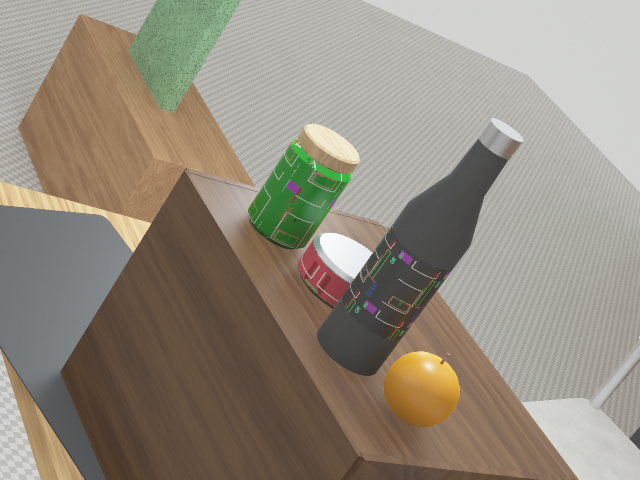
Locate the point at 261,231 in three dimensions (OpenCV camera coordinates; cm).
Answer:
(-5.3, -0.8, 116.8)

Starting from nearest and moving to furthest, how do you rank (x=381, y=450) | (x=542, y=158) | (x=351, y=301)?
1. (x=381, y=450)
2. (x=351, y=301)
3. (x=542, y=158)

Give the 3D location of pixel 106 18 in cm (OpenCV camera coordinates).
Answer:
(-73.1, -75.8, 445.2)

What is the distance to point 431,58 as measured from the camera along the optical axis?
6.58 meters

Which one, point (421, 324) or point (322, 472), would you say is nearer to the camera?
point (322, 472)

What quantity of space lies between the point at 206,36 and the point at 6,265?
1664mm

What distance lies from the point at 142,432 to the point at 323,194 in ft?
0.88

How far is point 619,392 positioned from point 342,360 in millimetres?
3383

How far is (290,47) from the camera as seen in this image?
537.6 centimetres

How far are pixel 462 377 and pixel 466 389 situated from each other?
18mm

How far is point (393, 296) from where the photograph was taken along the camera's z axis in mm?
1027

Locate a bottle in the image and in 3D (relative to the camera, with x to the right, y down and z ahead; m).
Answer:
(414, 257), at (0.074, 0.014, 1.013)

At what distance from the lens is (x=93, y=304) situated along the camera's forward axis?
1431mm

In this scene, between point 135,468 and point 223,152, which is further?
point 223,152

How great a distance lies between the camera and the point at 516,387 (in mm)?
3843

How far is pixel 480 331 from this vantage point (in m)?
4.04

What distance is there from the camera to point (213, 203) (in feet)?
3.85

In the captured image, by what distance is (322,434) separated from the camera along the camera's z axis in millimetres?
990
